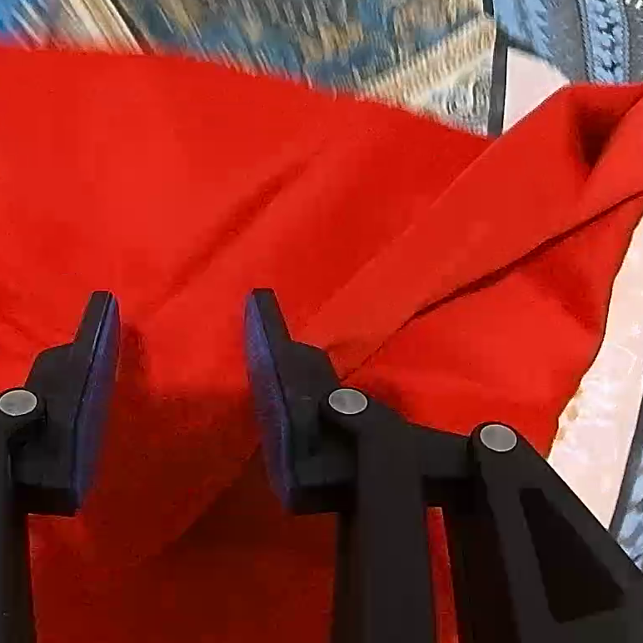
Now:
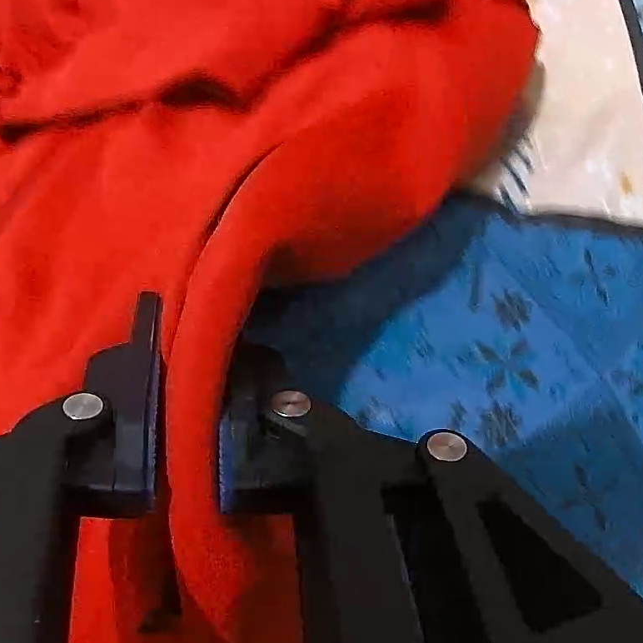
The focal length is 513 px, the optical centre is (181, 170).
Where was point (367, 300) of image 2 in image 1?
out of view
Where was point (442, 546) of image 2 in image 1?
on the gripper
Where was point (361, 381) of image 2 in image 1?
out of view
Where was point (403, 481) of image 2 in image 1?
on the gripper
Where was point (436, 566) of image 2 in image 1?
on the gripper
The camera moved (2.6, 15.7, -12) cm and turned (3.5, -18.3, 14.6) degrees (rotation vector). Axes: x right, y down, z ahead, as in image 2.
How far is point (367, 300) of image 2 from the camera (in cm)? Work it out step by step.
Same point in image 1: out of view, so can't triangulate
Estimated depth ≈ 15.8 cm
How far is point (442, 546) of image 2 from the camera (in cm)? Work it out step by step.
Same point in image 1: it moves with the camera, so can't triangulate
Estimated depth ≈ 4.8 cm
